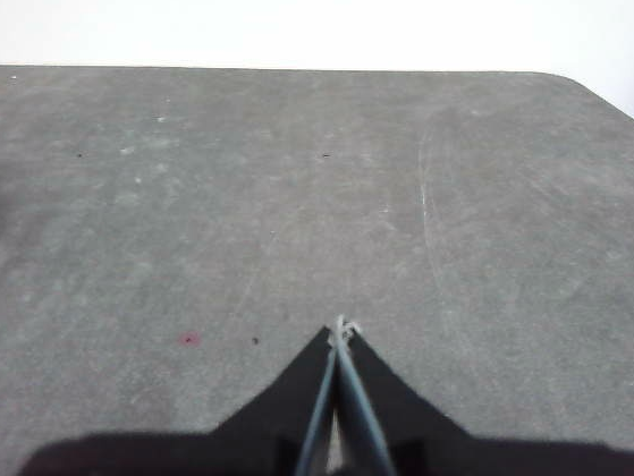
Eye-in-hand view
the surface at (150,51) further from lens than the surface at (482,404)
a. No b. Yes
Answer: b
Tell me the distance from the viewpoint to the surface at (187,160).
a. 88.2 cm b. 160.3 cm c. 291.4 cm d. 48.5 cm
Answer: d
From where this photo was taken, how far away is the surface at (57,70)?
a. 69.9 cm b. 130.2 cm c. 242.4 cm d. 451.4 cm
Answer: a
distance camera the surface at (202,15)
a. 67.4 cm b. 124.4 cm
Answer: a
